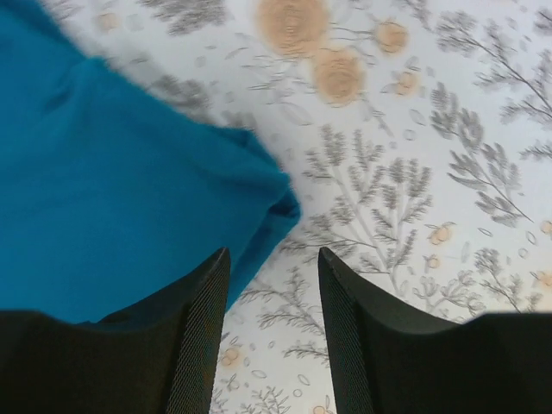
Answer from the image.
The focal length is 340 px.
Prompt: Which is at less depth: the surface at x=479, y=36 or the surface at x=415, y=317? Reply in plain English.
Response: The surface at x=415, y=317, I think.

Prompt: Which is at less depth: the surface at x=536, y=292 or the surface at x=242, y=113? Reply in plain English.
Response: The surface at x=242, y=113, I think.

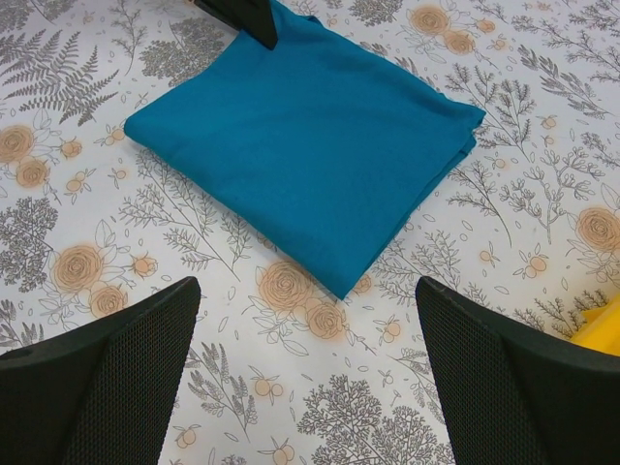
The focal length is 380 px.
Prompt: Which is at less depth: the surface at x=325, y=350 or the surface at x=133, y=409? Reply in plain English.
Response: The surface at x=133, y=409, I think.

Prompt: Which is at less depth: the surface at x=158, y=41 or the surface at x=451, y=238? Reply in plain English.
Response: The surface at x=451, y=238, I think.

